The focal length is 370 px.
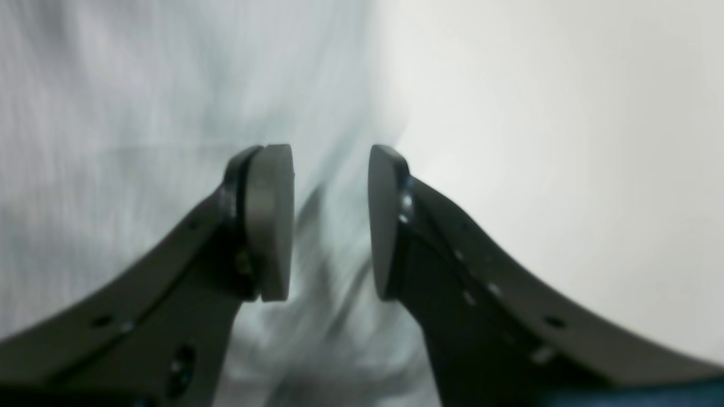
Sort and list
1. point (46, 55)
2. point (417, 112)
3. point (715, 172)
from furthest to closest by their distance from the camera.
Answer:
point (715, 172)
point (417, 112)
point (46, 55)

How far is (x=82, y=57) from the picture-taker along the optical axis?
0.145 m

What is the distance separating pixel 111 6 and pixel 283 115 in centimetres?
8.4

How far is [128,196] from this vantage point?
15.1cm

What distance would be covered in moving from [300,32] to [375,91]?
0.047 meters

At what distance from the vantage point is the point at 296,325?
17.6 cm

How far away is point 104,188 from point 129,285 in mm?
112

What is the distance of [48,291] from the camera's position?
0.142 metres

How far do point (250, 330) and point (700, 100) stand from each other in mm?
354

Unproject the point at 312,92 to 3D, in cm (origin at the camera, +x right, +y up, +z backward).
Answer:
(-2.5, 5.5, -17.8)

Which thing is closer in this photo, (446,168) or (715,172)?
(446,168)

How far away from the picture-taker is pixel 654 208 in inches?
10.38

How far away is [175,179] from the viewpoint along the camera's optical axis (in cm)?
15.8

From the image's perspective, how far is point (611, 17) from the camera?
0.802 ft

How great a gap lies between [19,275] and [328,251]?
0.126 m

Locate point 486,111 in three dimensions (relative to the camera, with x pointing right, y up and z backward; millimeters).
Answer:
(72, 54, -214)

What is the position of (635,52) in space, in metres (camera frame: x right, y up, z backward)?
(0.189, 0.105, -0.254)

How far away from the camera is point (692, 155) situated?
0.908 feet

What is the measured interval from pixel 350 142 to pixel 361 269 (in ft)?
0.214

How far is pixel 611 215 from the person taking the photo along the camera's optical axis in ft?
0.819

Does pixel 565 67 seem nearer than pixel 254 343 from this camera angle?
No

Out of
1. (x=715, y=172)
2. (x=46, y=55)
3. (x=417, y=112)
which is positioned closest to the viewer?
(x=46, y=55)

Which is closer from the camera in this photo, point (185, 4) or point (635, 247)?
point (185, 4)
